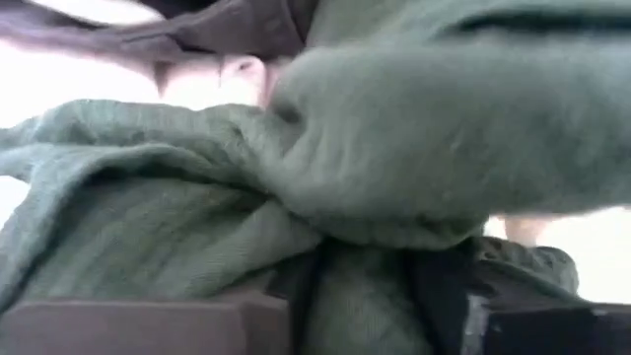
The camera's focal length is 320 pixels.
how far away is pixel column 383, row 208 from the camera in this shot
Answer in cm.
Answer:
6.9
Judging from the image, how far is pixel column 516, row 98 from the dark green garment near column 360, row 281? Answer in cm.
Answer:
5.3
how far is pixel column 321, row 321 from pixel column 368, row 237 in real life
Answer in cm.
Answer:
2.3
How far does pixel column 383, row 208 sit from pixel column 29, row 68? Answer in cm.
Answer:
20.0
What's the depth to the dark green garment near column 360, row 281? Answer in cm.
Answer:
7.9
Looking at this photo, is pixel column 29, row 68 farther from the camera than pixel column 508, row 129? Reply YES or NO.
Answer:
YES
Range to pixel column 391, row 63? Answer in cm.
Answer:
7.0
